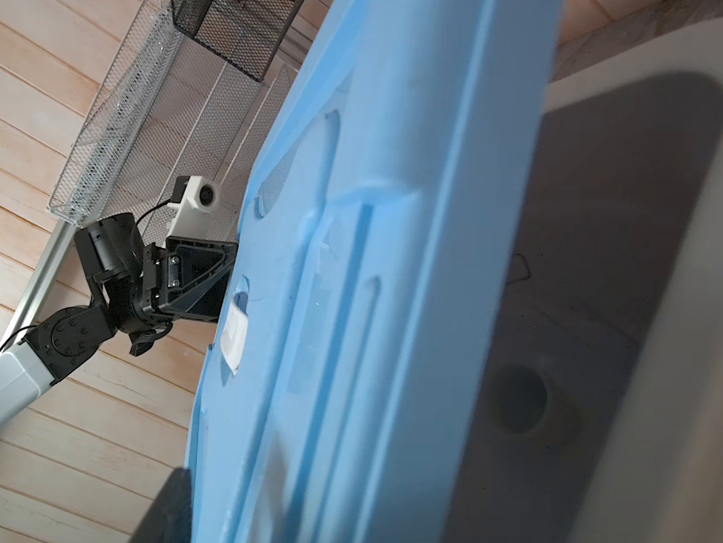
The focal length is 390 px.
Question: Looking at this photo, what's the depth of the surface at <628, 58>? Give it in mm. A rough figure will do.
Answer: 135 millimetres, roughly.

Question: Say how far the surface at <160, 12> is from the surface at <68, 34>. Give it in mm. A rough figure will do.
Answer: Approximately 203 millimetres.

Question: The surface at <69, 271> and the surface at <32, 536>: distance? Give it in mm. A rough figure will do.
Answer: Around 470 millimetres.

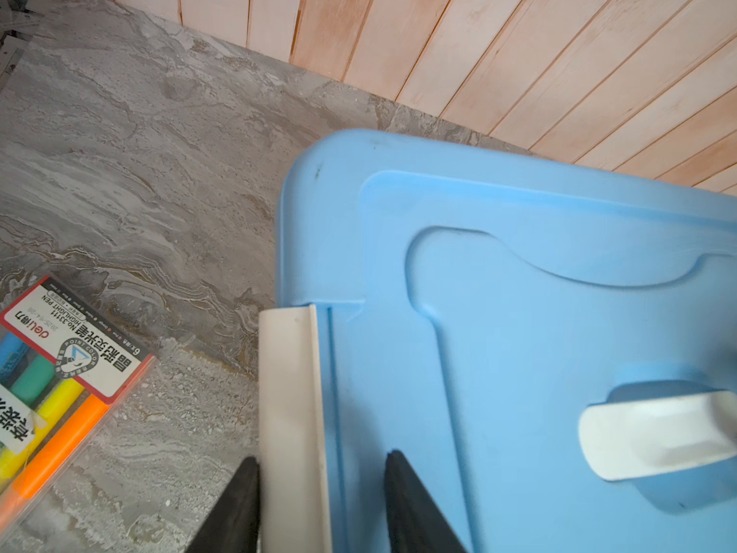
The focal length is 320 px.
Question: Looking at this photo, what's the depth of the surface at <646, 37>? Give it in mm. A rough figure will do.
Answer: 387 millimetres, roughly.

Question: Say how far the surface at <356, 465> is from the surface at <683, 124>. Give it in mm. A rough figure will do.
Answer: Approximately 602 millimetres.

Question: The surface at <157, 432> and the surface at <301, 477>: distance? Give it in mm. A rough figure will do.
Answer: Around 193 millimetres.

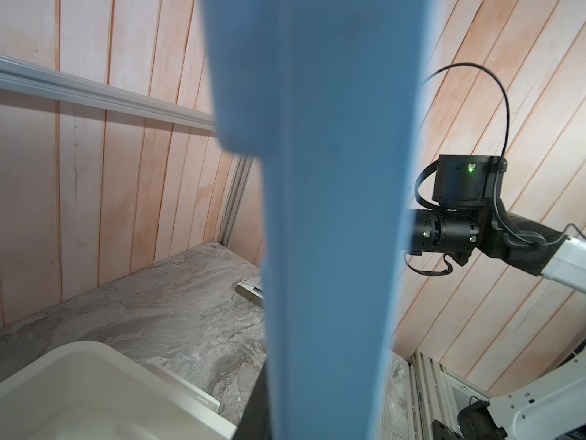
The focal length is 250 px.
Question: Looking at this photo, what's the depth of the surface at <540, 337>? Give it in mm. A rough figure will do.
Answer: 639 millimetres, roughly.

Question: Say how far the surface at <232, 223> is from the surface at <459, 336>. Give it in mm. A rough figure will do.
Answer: Approximately 791 millimetres.

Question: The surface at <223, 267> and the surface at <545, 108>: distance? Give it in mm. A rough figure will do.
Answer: Around 893 millimetres.

